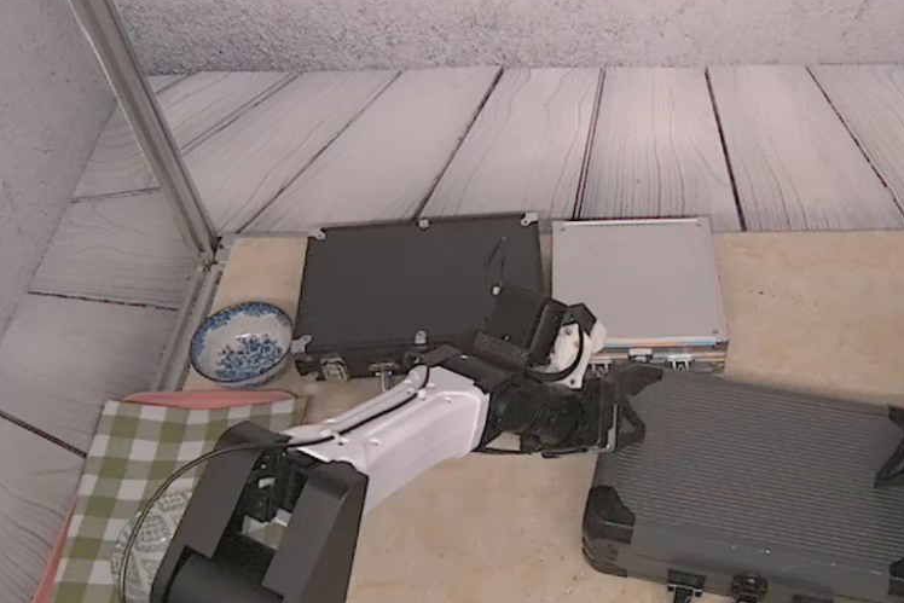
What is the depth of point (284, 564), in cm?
50.2
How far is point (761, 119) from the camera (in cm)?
113.8
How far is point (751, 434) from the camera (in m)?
0.93
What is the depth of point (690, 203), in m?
1.23
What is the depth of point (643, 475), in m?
0.90
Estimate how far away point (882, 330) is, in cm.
114.1
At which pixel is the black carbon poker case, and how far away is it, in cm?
(403, 278), 112.1 cm
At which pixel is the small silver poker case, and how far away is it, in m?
(658, 286), 1.098 m
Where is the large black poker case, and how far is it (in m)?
(766, 515), 0.867 m
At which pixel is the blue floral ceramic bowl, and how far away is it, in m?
(245, 343), 1.104 m
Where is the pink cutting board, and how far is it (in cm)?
(225, 396), 105.9 cm
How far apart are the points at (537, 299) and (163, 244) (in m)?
0.66
